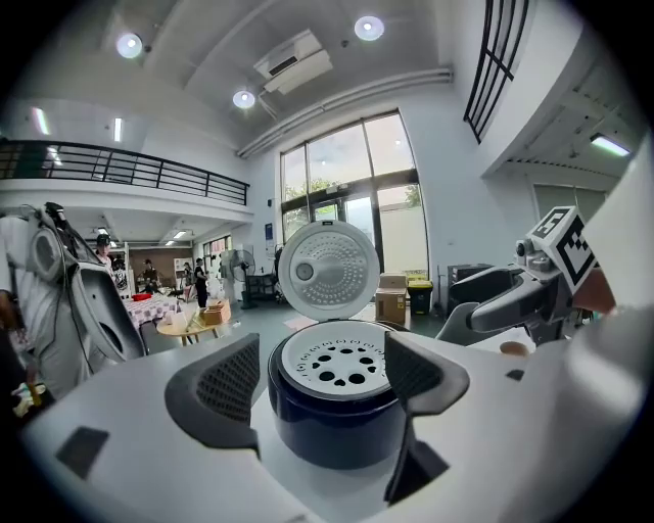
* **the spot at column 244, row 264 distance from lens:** 4.60 metres.
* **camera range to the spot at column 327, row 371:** 0.25 metres.
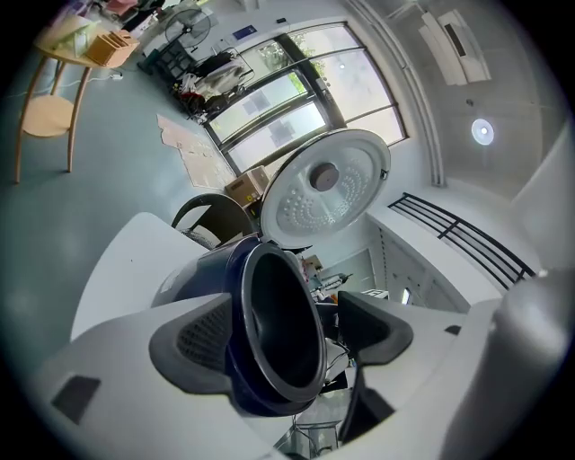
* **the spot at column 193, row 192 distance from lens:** 1.51 metres.
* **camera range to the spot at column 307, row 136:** 2.84 metres.
